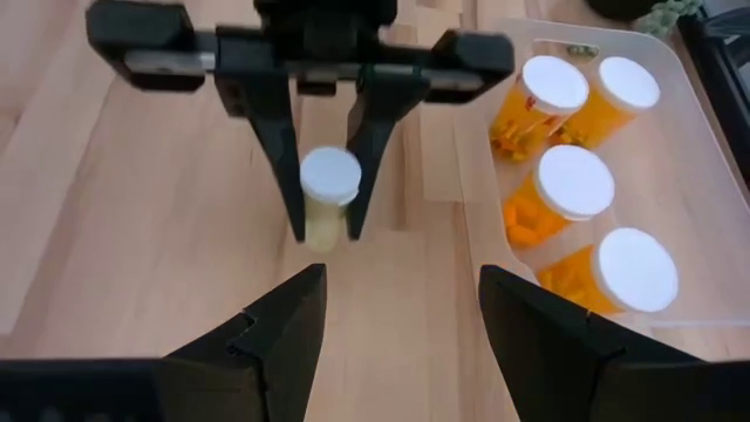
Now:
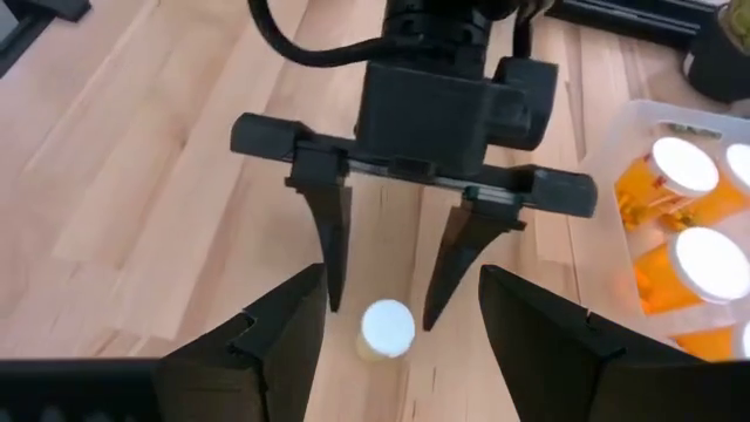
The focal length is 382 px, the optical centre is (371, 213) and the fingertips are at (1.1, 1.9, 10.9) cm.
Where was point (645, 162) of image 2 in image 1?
[516, 84]
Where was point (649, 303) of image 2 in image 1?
[536, 231]
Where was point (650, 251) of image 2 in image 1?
[527, 178]
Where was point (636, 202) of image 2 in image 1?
[521, 130]
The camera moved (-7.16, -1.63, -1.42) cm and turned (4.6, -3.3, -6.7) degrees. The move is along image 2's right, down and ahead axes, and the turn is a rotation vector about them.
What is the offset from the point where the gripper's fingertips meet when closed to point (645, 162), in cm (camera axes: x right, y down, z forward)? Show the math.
Match in image 1: (516, 84)
Lens distortion: small
Without the rotation = (516, 84) rotated by (-4.6, 3.3, 6.7) degrees = (551, 133)
Parallax in x = 551 − 645 = -94 px
Pixels from centre = 551 − 371 = 180 px
Depth = (focal length × move right − pixels from centre × move ahead) / parallax = (382 × (-7.16) − 180 × (-1.42)) / (-94) = (-2735.12 − (-255.6)) / (-94) = -2479.52 / (-94) = 26.4 cm
Right of the camera ≈ 19.1 cm
Down from the camera ≈ -3.6 cm
From the fingertips = (right, down, depth) − fingertips = (19.1, -3.6, 26.4) − (1.1, 1.9, 10.9) = (18.0, -5.5, 15.5) cm
Between the fingers? no
